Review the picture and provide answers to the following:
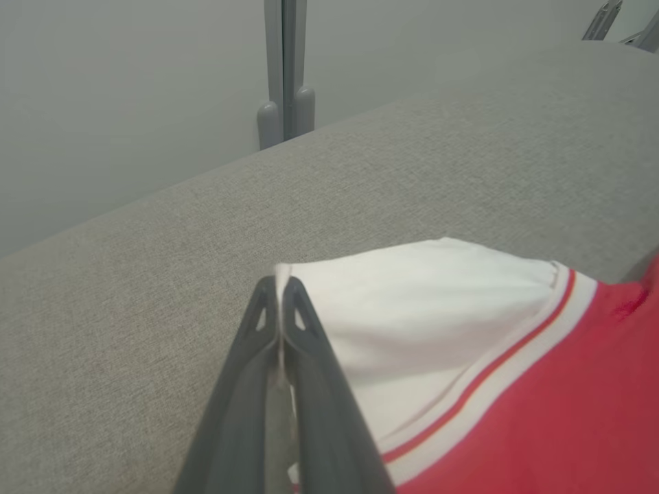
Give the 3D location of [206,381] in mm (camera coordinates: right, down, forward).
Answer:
(-56, 62, 147)

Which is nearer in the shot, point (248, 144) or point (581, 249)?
point (581, 249)

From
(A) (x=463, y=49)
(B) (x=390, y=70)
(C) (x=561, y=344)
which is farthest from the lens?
(A) (x=463, y=49)

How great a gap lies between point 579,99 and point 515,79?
0.207 feet

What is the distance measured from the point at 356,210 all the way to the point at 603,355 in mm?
148

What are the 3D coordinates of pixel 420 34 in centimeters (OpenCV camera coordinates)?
(16.7, -39.4, 66.1)

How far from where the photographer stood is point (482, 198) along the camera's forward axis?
24.3 centimetres

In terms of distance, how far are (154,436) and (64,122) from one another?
1.337 ft

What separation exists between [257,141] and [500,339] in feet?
1.691

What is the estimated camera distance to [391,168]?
0.262m

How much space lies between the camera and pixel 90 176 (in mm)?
425

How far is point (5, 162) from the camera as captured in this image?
13.62 inches

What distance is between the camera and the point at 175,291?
178mm

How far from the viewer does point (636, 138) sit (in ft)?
1.041

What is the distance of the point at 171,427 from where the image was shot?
13.3cm

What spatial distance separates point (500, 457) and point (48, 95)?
500 millimetres

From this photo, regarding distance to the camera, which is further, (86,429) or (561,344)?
(561,344)

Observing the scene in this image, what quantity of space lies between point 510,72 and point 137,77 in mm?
435

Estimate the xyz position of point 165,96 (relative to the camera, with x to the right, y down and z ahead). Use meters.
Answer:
(-0.216, -0.201, 0.430)

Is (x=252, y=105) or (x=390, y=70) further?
(x=390, y=70)

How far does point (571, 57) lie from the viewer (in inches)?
17.71

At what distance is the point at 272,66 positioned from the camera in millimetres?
519

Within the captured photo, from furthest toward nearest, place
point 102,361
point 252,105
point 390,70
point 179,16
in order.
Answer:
1. point 390,70
2. point 252,105
3. point 179,16
4. point 102,361
